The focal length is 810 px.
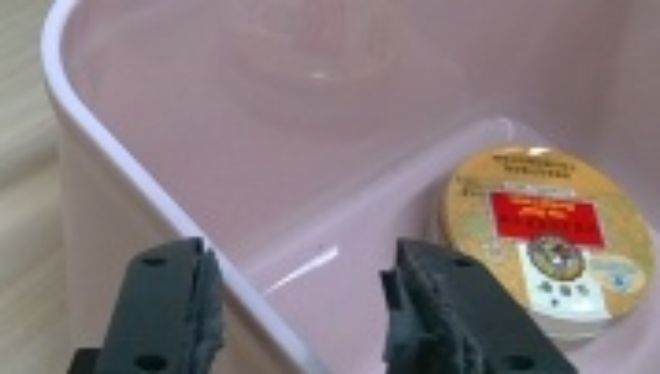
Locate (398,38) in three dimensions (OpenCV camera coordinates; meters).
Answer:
(0.019, -0.043, 0.249)

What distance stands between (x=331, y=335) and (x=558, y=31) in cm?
13.6

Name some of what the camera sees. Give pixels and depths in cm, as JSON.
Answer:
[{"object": "round tin", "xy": [550, 238], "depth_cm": 26.2}, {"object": "pink box", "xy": [639, 68], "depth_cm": 29.3}]

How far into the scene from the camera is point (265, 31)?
0.207 metres

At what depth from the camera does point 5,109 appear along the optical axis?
0.904ft

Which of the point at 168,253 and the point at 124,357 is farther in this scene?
the point at 168,253

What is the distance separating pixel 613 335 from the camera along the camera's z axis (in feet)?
0.885

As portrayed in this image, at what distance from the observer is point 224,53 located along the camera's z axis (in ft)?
0.657

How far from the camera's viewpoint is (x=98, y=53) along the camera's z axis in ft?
0.557

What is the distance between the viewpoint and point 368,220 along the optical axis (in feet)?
0.896

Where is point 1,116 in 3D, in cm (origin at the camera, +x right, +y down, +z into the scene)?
(-11.4, -2.5, 27.3)

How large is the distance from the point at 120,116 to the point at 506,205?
0.440 feet

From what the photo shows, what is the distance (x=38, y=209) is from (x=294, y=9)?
0.107 metres

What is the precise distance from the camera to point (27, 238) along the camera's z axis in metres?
0.244

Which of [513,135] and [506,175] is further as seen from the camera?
[513,135]

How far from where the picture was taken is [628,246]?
26.7cm

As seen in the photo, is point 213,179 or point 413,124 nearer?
point 213,179

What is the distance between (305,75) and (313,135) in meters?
0.025
